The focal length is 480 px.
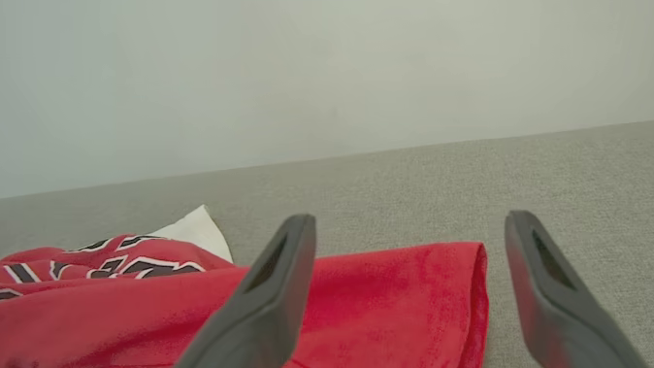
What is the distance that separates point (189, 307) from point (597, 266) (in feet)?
0.705

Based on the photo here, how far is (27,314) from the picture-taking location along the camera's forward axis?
247 millimetres

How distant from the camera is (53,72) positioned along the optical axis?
75.6 centimetres

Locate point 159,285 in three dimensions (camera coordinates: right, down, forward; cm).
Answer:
(-7.4, 4.7, 23.3)

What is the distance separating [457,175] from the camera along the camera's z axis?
1.267 feet

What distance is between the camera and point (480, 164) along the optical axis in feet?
1.314

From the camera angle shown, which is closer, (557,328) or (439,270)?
(557,328)

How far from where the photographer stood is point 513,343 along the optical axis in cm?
21.7

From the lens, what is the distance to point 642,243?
25.3 centimetres

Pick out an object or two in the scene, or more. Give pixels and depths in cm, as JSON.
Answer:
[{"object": "garment", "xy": [378, 352], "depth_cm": 19.6}]

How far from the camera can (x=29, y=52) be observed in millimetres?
752

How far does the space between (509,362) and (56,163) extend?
2.609 ft

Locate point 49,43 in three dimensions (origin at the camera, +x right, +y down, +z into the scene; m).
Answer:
(-0.369, -0.189, 0.739)

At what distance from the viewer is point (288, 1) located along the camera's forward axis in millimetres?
628

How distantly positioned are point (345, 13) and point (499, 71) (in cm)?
20.7

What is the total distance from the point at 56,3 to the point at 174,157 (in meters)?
0.241

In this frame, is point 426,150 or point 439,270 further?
point 426,150

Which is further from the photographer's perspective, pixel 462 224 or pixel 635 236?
pixel 462 224
